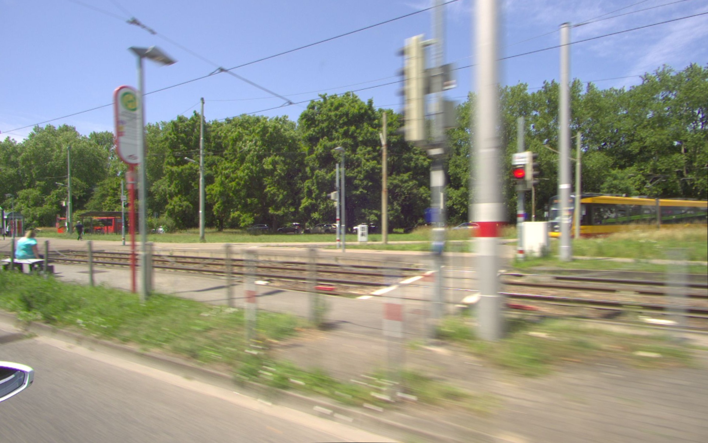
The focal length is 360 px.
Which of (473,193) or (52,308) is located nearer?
(52,308)

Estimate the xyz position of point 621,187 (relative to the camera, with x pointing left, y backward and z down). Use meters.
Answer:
(-38.96, -52.71, -5.67)

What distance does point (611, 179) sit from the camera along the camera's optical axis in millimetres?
53263

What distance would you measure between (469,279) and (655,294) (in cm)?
372

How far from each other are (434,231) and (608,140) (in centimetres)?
7856

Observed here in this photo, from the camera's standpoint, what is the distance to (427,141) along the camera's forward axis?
5.30 meters

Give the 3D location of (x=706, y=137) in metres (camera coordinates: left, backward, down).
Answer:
(-46.97, -48.30, -11.57)

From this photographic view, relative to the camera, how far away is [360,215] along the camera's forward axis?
3972 cm

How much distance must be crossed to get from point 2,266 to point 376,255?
1123 centimetres

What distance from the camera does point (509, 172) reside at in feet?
175

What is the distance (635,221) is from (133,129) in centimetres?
2904

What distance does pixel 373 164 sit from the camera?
3851 cm

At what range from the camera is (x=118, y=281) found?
27.1 ft

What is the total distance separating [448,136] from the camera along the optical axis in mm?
5163

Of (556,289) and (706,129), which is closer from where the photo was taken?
(556,289)

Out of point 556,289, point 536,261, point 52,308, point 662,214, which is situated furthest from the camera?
point 662,214

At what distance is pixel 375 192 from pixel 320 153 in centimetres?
724

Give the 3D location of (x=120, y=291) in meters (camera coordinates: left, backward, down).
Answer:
(4.23, -6.55, 1.10)

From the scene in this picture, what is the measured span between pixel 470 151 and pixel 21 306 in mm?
59512

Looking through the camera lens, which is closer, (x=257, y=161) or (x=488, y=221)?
(x=488, y=221)

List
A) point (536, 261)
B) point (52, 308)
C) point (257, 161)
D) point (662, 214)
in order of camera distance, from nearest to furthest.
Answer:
point (52, 308), point (536, 261), point (662, 214), point (257, 161)

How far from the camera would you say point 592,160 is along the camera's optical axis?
5635 cm

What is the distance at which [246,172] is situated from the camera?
3972 cm
